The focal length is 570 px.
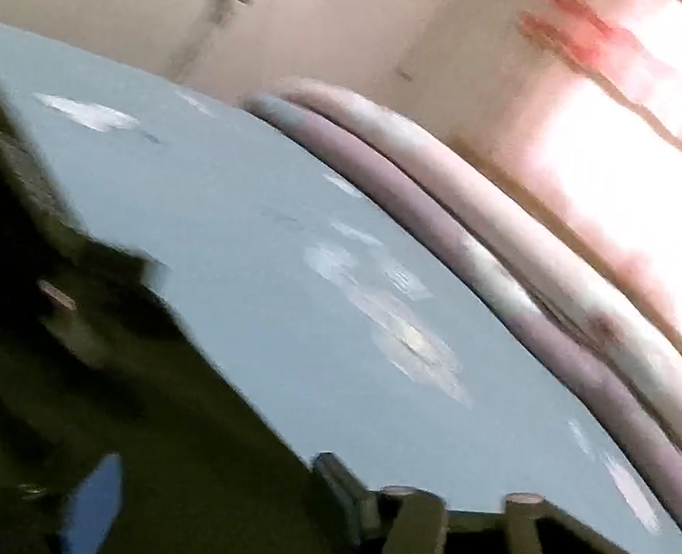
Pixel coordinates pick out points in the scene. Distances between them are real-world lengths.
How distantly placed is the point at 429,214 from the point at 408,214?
4.3cm

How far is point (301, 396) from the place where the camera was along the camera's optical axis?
0.387 meters

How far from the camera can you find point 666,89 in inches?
85.52

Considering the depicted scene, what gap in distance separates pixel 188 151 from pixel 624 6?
2479mm

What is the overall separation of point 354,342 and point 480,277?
0.634 meters

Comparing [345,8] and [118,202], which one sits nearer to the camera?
[118,202]

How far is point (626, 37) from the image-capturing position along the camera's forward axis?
2.258 m

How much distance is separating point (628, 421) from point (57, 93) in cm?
105.2

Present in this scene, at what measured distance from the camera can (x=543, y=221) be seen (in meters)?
2.457

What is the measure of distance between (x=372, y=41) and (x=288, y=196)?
169.4cm

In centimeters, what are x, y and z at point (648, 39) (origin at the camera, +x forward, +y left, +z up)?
(220.5, -147.1, 110.5)

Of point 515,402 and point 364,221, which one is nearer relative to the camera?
point 515,402

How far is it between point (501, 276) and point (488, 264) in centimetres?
3.4

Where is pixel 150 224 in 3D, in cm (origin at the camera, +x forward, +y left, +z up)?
(45.9, 15.8, 4.6)

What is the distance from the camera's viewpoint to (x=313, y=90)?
1358 millimetres

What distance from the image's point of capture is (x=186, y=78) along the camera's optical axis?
1695 millimetres

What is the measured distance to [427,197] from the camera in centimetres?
118.2

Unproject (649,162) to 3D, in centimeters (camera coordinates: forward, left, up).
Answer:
(220.9, -137.0, 51.8)

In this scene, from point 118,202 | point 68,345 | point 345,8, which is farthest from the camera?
point 345,8

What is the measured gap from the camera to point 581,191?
236.9cm

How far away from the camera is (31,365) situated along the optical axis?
215 millimetres

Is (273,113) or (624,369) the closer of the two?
(624,369)

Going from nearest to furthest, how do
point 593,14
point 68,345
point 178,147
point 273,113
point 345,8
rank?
point 68,345
point 178,147
point 273,113
point 345,8
point 593,14
